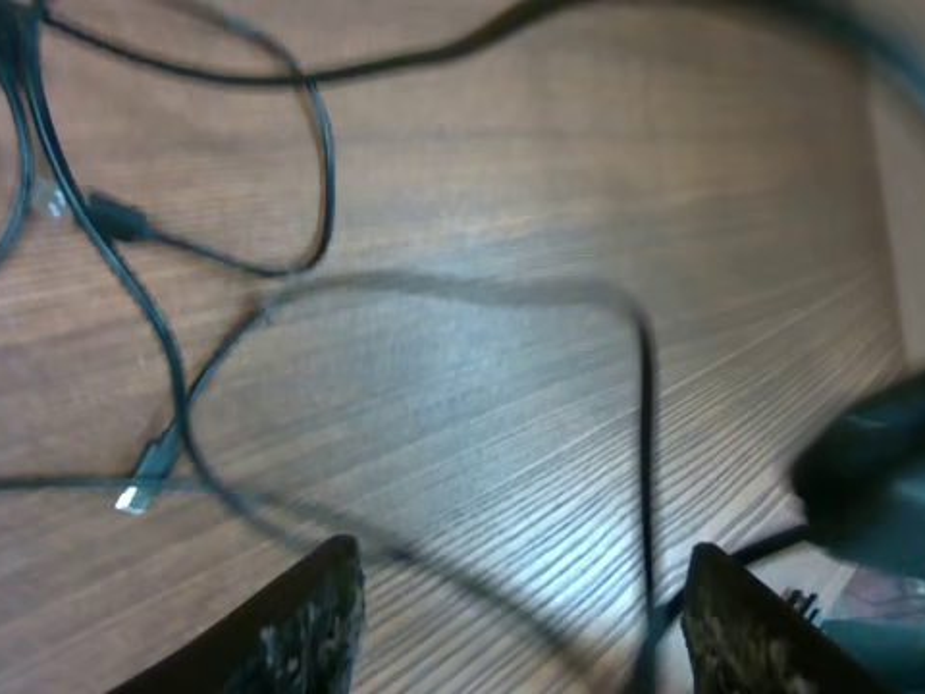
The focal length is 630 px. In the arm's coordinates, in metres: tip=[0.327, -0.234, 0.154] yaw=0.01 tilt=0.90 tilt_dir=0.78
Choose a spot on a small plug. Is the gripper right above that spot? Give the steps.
Small plug: at (160, 452)
Where the gripper would land: (205, 481)
Error right in the image: about -0.015 m
Error up in the image: about 0.011 m
Image right, in the arm's axes = (cos(yaw), sin(yaw)) = (cos(0.01), sin(0.01)) = (1.000, 0.010)
Image up, in the arm's axes = (-sin(yaw), cos(yaw)) = (-0.010, 1.000)
Move = error right * image right + error up * image up = -0.015 * (1.000, 0.010) + 0.011 * (-0.010, 1.000) = (-0.015, 0.011) m
New position = tip + move = (0.327, -0.234) + (-0.015, 0.011) = (0.312, -0.223) m
Length of the move = sqrt((-0.015)^2 + 0.011^2) = 0.019 m
Lined up (within 0.02 m)? 0.019 < 0.02, so yes
